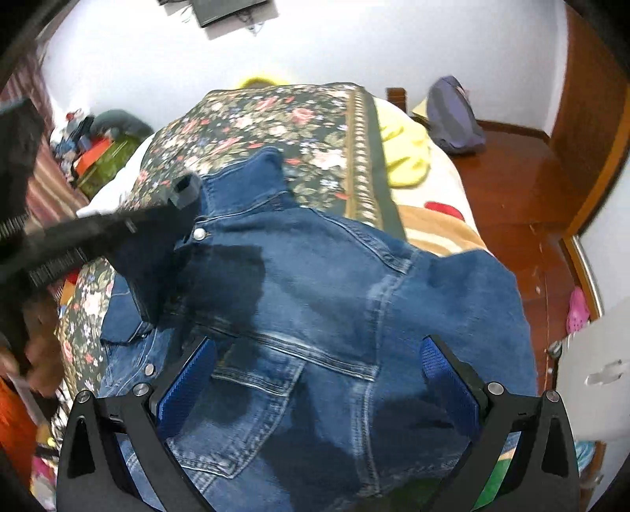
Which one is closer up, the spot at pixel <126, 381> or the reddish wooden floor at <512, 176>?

The spot at pixel <126, 381>.

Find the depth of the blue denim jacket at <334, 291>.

0.200 m.

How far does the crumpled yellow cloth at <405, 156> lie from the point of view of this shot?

0.345 m.

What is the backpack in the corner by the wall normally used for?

Carrying belongings

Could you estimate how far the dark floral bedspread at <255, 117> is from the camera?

0.549 m.

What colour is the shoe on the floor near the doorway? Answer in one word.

Pink

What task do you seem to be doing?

Handling or folding a denim jacket

